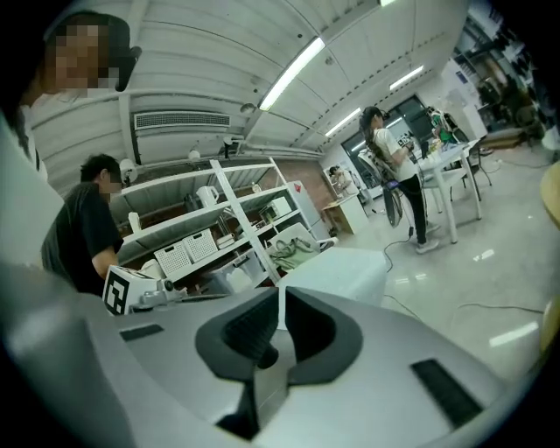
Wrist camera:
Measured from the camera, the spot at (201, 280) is 1.28m away.
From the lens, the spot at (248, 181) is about 2.15m away.
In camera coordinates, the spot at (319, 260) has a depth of 0.79m.
